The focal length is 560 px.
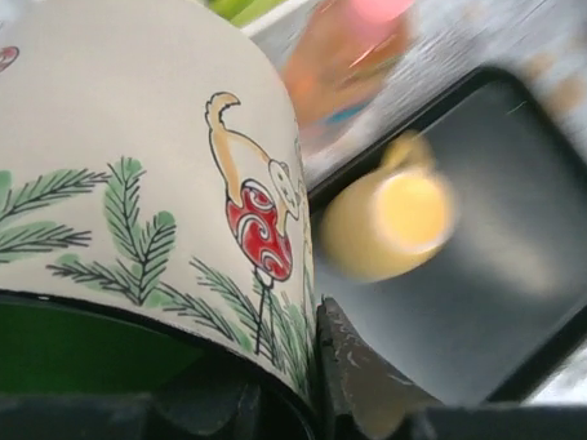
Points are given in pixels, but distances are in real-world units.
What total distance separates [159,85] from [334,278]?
35.5cm

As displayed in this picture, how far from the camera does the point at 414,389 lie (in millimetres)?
80

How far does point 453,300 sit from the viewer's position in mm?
465

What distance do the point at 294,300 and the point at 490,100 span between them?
452 mm

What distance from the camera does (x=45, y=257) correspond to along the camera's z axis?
0.249ft

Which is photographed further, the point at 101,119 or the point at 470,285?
the point at 470,285

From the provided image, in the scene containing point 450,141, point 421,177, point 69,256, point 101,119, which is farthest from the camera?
point 450,141

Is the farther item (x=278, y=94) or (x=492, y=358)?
(x=492, y=358)

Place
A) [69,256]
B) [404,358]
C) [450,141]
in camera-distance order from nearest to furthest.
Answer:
[69,256] < [404,358] < [450,141]

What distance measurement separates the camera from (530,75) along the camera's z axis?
1.683ft

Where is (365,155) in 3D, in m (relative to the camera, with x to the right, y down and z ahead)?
(0.059, -0.052, 0.452)

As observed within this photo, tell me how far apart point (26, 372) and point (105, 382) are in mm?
20

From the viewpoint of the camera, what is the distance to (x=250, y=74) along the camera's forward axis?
134mm

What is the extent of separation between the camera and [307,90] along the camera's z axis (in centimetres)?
34.9

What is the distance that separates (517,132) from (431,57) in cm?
10.4

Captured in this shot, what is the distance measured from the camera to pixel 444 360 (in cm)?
45.5

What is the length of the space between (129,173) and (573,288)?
1.586 ft

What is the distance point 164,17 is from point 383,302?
0.360 metres

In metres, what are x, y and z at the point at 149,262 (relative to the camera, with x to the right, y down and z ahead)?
(-0.021, 0.006, 0.082)

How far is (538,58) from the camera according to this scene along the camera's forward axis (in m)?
0.518

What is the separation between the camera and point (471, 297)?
46.8 cm

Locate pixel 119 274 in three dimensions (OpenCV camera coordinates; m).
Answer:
(-0.024, 0.008, 0.078)

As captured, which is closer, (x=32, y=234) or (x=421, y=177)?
(x=32, y=234)
